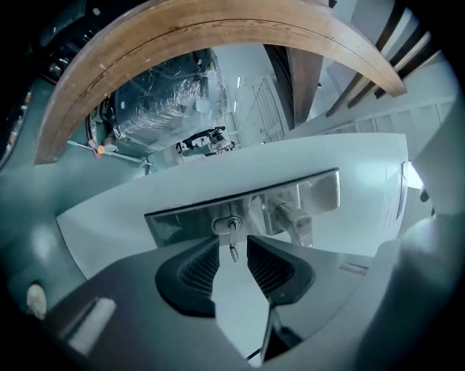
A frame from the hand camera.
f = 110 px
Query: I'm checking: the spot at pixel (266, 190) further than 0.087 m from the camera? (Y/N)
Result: Y.
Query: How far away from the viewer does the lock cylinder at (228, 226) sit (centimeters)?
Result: Roughly 14.4 cm.
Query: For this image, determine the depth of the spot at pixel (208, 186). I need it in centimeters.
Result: Roughly 14.2 cm.
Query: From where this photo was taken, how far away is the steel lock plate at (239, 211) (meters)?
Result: Roughly 0.139 m.
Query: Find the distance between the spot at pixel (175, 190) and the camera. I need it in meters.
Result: Roughly 0.142 m.
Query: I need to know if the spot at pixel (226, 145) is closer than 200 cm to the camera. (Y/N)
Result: N.
